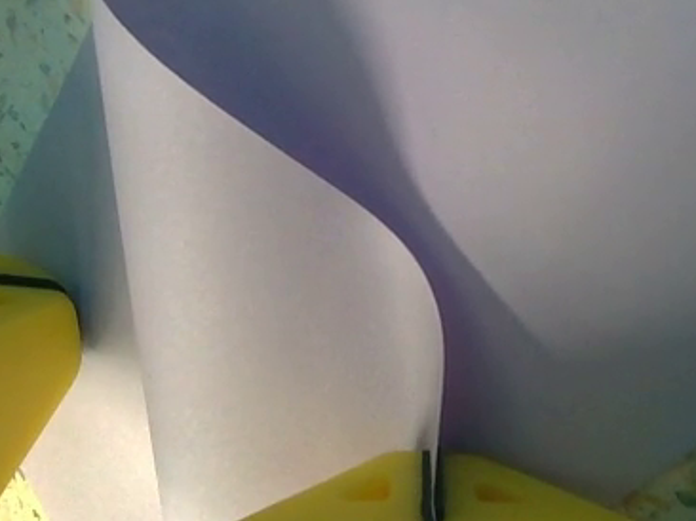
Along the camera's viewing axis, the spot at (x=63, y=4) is 119 mm out.
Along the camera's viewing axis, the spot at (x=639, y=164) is 72 mm out.
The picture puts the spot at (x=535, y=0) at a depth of 74 mm.
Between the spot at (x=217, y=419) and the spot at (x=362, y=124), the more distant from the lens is the spot at (x=217, y=419).
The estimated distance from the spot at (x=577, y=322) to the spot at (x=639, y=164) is 19 mm.
